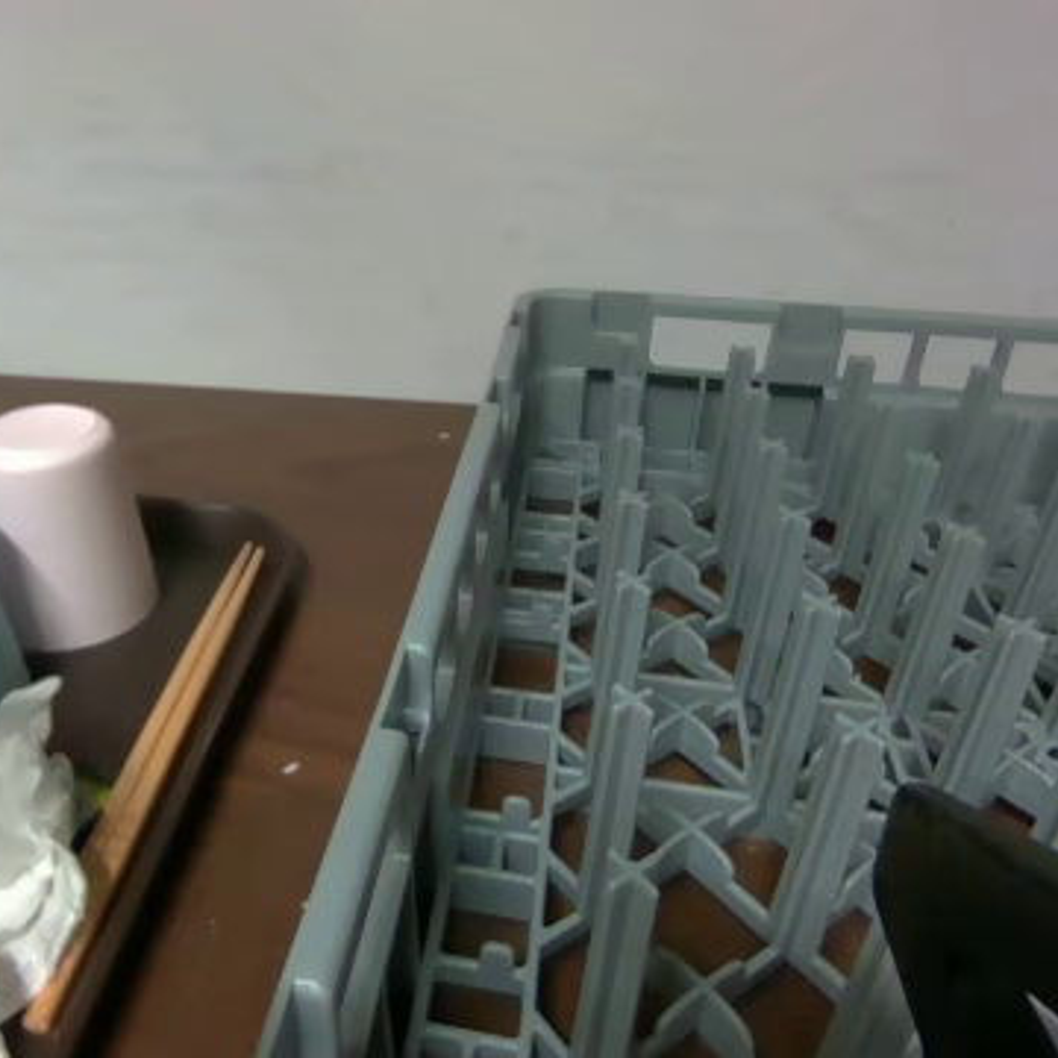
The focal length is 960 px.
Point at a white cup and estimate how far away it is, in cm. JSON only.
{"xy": [54, 495], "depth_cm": 35.7}
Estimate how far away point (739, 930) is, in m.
0.273
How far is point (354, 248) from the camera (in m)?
0.585
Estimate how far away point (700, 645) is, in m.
0.367
